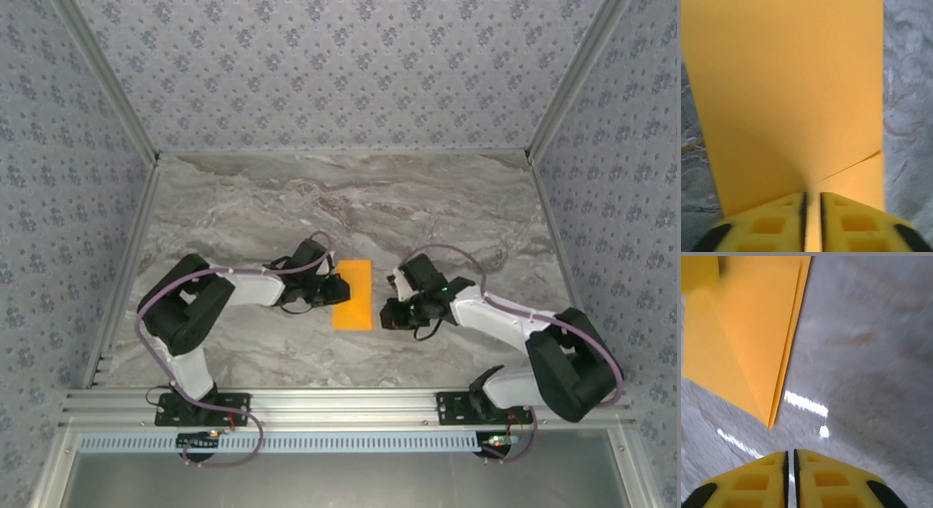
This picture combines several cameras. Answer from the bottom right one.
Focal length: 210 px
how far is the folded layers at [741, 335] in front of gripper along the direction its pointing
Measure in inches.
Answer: 2.3 inches
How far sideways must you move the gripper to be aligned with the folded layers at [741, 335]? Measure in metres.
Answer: 0.030 metres to the left
